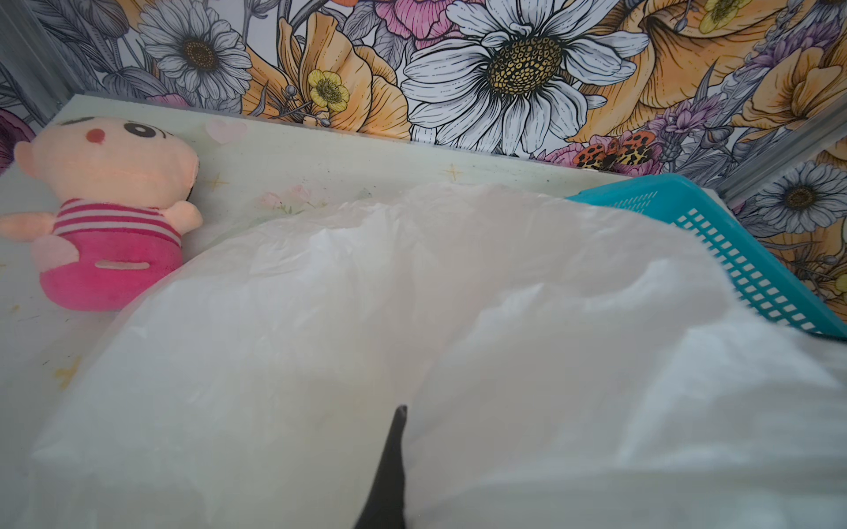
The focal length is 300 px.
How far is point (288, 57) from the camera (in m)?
0.407
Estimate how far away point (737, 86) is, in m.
0.477
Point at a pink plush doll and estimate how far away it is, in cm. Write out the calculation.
Location: (119, 169)
Edge pixels: (81, 310), (122, 119)
Apparent size = √((122 − 81)² + (310 − 119)²) = 195 px
Real size ≈ 16.5 cm
Distance from the camera = focal length × real size ÷ apparent size = 300 × 16.5 ÷ 195 = 25.4 cm
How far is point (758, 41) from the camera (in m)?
0.423
